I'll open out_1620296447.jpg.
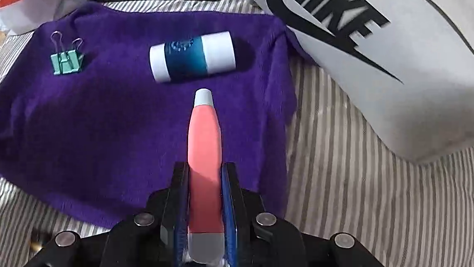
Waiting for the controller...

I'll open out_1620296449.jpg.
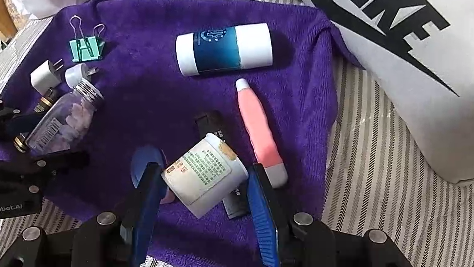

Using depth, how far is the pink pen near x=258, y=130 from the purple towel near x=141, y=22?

~17.5 cm

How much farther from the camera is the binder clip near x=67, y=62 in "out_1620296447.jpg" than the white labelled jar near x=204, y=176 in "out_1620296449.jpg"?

16.8 cm

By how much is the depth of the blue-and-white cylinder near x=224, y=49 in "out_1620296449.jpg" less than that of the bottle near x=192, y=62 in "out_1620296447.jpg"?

3.0 cm

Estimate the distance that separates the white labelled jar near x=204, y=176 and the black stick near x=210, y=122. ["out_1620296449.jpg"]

~7.9 cm

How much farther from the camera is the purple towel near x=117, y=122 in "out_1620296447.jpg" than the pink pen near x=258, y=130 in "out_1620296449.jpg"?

6.0 cm

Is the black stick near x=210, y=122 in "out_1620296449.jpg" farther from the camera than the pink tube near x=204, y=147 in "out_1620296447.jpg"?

Yes

